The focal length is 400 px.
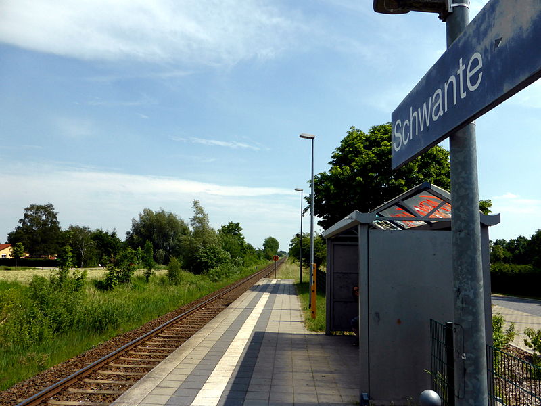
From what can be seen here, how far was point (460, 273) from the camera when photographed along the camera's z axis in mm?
2580

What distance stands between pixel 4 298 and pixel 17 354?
11.2 ft

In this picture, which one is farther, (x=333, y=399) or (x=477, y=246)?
(x=333, y=399)

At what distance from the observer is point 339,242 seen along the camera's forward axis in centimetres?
1127

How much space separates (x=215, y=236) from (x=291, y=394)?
1740 inches

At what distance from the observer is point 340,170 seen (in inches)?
867

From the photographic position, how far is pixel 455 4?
9.43 ft

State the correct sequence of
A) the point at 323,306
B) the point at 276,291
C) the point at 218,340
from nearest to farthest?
1. the point at 218,340
2. the point at 323,306
3. the point at 276,291

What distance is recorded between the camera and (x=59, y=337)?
1122 cm

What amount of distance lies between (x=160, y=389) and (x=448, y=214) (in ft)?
17.7

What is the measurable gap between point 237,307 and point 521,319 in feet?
38.4

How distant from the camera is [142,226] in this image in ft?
217

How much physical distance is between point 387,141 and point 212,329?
49.2 feet

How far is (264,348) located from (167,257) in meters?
57.1

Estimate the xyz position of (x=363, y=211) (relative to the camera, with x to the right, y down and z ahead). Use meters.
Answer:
(4.93, 0.45, 21.34)

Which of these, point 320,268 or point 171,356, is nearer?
point 171,356

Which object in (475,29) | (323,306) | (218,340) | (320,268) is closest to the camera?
(475,29)

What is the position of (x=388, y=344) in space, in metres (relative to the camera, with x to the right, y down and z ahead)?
(1.73, 2.07, 5.88)

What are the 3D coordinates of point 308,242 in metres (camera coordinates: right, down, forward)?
(3.96, 4.10, 41.72)

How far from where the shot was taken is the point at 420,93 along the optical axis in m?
3.14

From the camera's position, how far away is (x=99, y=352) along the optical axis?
29.9 feet

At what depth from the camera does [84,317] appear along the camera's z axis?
13.1 metres

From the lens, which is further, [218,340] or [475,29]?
[218,340]
